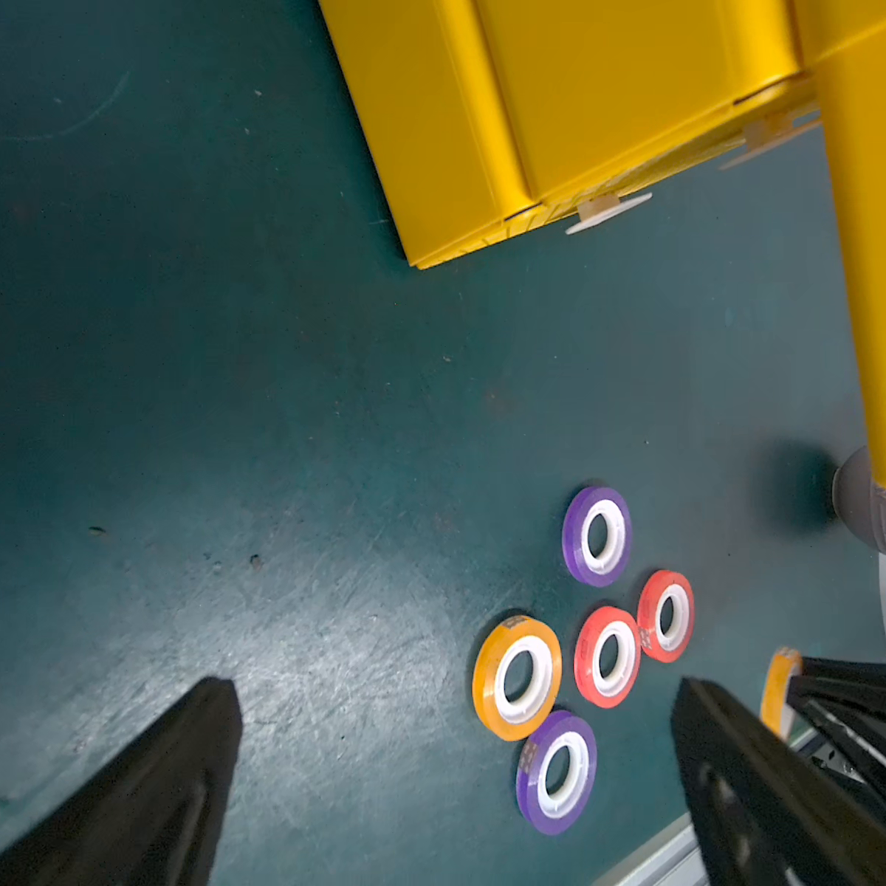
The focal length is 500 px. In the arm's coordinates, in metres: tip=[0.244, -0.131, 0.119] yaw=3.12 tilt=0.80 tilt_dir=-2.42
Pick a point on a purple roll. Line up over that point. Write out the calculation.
Purple roll: at (551, 810)
Where the gripper would land: (285, 587)
Offset right in the picture ≈ 0.137 m
Offset up in the picture ≈ -0.128 m
Picture right, in the arm's axes = (cos(yaw), sin(yaw)) = (cos(3.12), sin(3.12)) = (-1.000, 0.022)
Picture up, in the arm's axes = (-sin(yaw), cos(yaw)) = (-0.022, -1.000)
Move = offset right × picture right + offset up × picture up = 0.137 × (-1.000, 0.022) + (-0.128) × (-0.022, -1.000) = (-0.134, 0.131) m
Goal = tip + move = (0.244, -0.131) + (-0.134, 0.131) = (0.110, 0.000) m
Distance to move = √((-0.134)² + 0.131²) = 0.187 m
Lined up already (within 0.02 m)? 0.187 ≥ 0.02, so no
